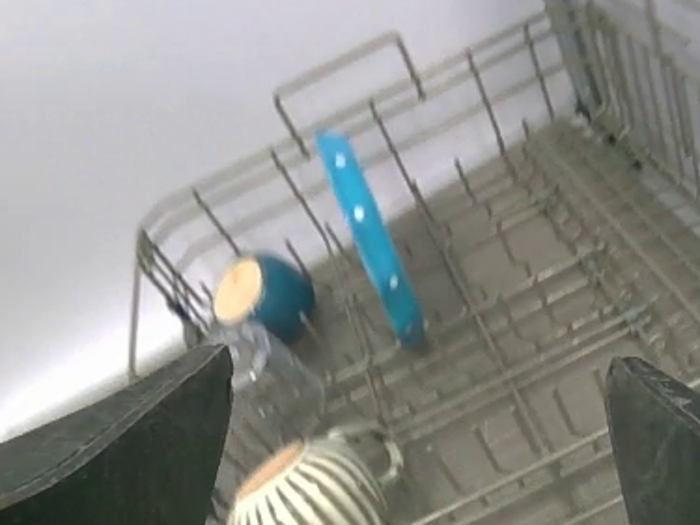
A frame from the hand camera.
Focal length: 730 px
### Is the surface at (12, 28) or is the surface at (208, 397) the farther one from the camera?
the surface at (12, 28)

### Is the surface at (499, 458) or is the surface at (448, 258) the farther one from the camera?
the surface at (448, 258)

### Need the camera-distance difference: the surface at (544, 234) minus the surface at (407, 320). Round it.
12 centimeters

